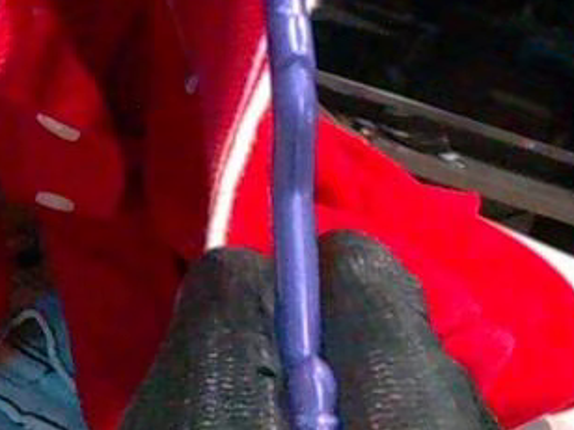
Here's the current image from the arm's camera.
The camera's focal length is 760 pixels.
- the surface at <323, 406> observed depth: 6.8 cm
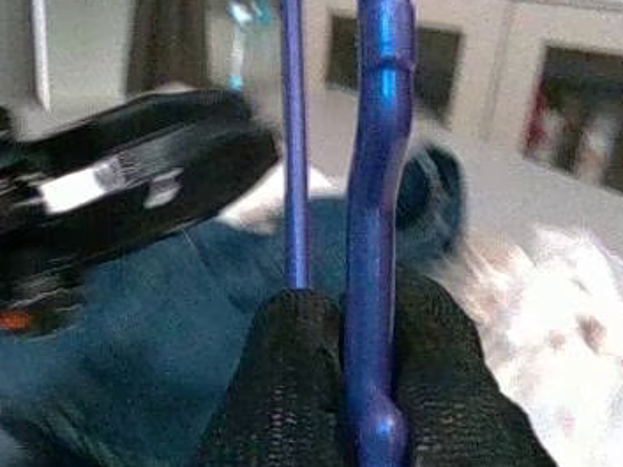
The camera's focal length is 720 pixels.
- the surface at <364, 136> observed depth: 7.6 cm
